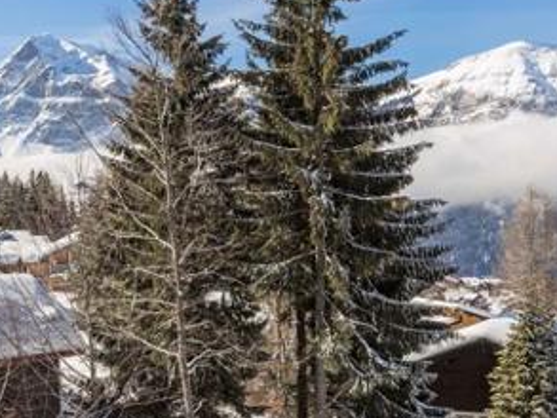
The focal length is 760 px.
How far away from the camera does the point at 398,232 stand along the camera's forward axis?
18388 mm

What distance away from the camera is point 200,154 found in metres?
16.3

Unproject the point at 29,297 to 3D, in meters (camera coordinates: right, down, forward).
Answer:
(-6.68, 2.37, 19.93)

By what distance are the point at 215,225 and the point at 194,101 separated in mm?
2943

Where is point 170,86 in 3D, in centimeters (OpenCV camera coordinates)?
(-230, -260, 1607)

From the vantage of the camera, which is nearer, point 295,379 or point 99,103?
point 99,103

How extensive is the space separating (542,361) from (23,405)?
65.5 ft

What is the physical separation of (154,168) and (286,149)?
3.04m

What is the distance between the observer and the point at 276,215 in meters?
17.5

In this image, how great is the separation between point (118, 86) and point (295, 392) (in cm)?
844

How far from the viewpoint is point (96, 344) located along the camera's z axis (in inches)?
725

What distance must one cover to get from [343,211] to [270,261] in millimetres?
2098

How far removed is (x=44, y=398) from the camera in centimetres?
1905

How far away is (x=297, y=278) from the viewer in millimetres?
17789

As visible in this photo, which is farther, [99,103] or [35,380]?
[35,380]

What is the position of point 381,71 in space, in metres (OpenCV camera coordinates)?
(2.33, -3.17, 17.93)

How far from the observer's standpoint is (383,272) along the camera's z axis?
18453mm

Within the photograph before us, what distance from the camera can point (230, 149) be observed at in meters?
18.2

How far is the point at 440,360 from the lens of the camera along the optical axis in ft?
115

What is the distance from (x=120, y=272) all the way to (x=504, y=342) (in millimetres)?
20696
